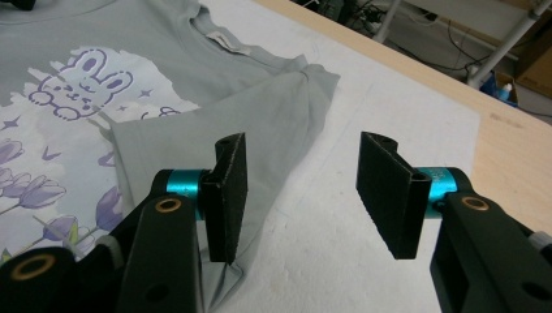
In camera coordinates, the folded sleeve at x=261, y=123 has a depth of 26.5 cm.
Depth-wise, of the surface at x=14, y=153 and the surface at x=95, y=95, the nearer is the surface at x=14, y=153.
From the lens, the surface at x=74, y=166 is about 20.8 cm away.
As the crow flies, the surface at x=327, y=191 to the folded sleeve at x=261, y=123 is 8.7 cm.
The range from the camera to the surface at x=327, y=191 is 23.4 cm.
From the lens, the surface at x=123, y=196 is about 20.1 cm away.
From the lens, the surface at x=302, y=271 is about 19.2 cm away.
